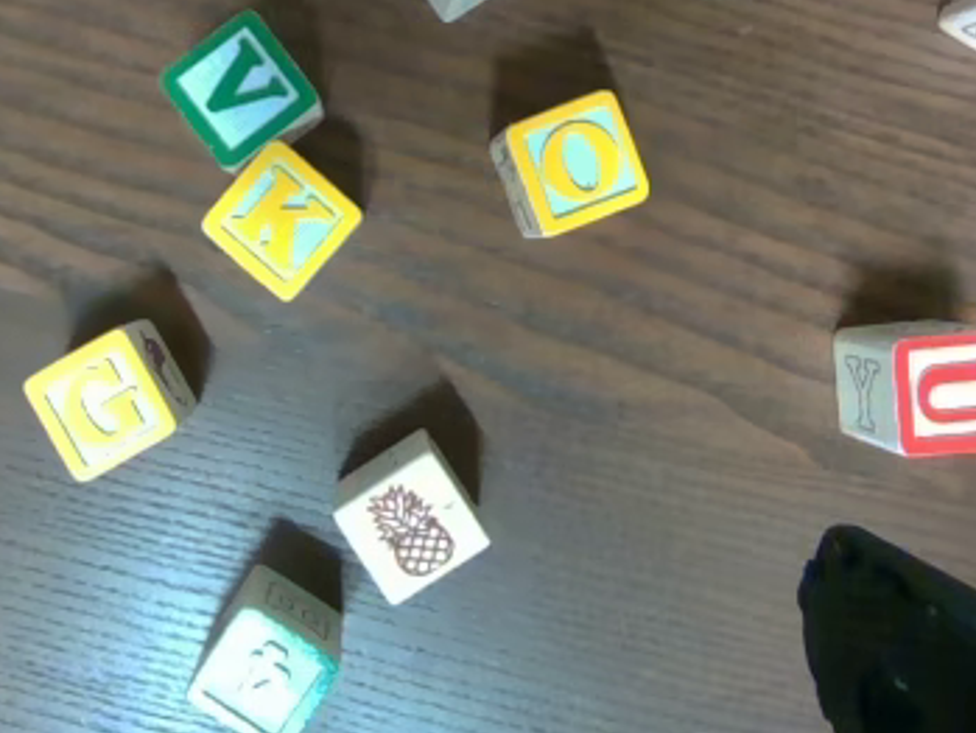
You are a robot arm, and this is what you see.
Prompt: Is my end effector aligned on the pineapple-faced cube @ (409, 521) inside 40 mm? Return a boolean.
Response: false

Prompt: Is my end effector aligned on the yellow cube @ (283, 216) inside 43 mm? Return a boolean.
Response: true

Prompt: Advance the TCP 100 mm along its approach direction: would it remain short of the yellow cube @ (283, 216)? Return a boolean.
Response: true

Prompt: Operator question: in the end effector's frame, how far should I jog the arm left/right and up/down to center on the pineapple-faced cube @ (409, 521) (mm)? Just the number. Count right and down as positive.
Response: [14, 88]

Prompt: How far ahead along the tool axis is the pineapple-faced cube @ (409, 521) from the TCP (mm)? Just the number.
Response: 105

